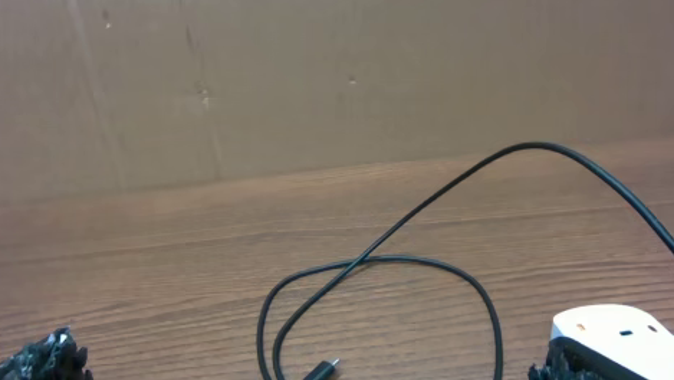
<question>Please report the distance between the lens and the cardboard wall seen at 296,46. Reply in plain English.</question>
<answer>Seen from the camera, the cardboard wall seen at 296,46 lies at a depth of 576 millimetres.</answer>
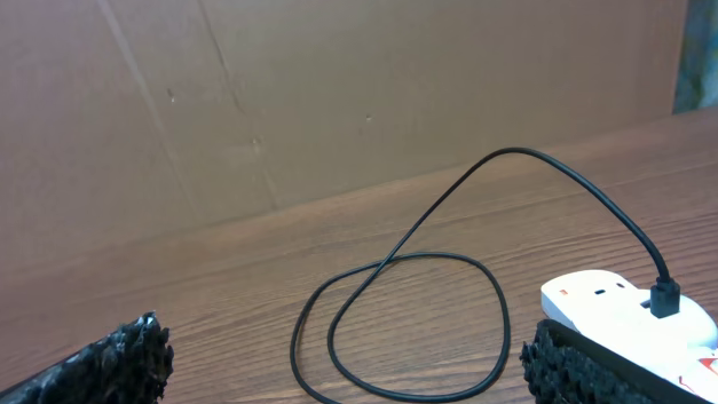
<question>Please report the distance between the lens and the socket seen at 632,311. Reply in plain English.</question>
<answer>Seen from the camera, the socket seen at 632,311 lies at a depth of 231 millimetres.</answer>
